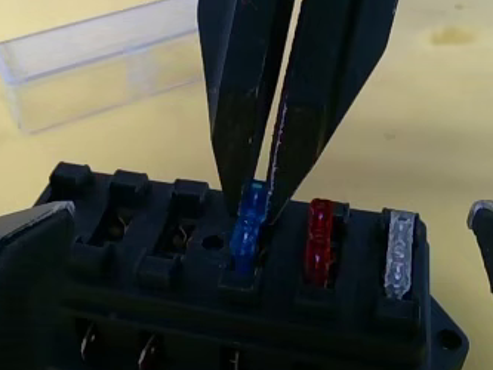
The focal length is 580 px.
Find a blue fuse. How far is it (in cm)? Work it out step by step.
Location: (252, 213)
Endpoints: (238, 272), (259, 181)
Size in the image = sqrt((259 - 238)^2 + (272 - 181)^2) = 93 px
Actual size: about 1.9 cm
Depth = focal length * actual size / size in the image = 580 * 1.9 / 93 = 11.8 cm
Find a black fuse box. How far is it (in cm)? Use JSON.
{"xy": [333, 364], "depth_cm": 11.0}
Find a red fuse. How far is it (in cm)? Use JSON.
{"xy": [317, 250], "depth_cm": 11.7}
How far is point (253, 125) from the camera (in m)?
0.106
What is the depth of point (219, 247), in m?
0.127
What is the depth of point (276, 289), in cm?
11.6
